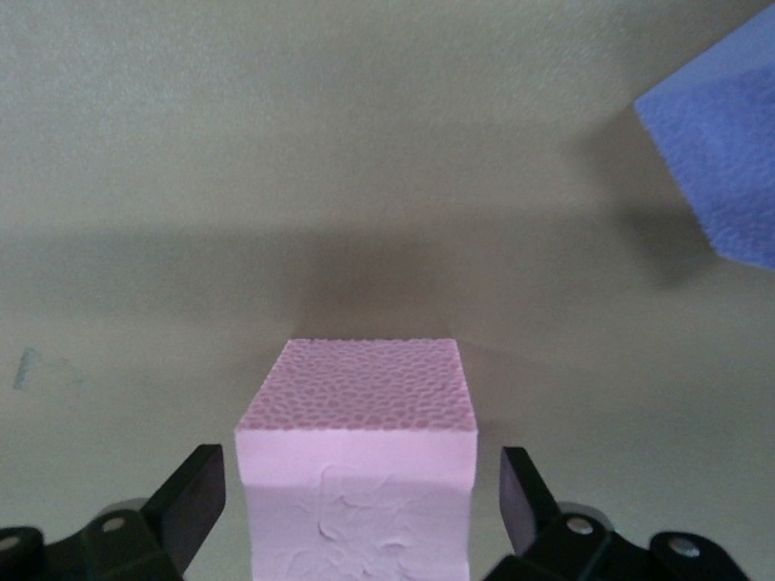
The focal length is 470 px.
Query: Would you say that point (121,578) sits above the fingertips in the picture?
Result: no
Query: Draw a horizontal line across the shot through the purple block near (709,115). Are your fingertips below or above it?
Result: below
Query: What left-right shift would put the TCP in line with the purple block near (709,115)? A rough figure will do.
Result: right by 9cm
